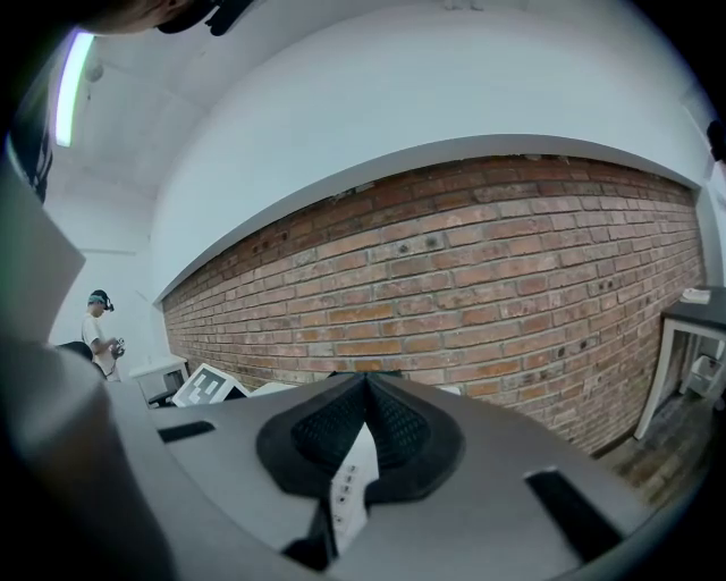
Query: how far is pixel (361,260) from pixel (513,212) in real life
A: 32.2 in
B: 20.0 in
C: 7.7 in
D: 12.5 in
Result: B
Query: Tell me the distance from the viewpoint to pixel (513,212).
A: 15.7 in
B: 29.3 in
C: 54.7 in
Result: A
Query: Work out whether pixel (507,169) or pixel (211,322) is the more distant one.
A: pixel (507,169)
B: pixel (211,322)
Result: B
